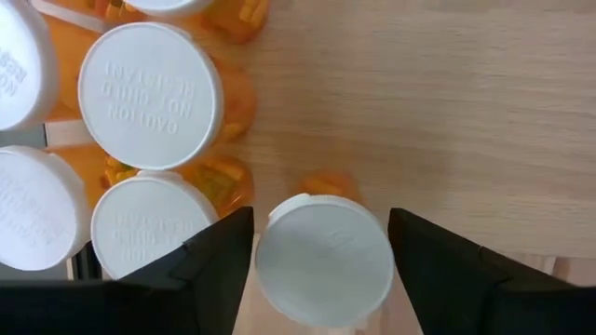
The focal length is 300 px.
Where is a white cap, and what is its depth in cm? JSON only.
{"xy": [152, 96], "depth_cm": 8.5}
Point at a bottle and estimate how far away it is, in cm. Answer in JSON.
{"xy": [44, 208], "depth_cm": 9.7}
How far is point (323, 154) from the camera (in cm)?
14.7
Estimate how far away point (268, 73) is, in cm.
14.1
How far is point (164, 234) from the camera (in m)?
0.093
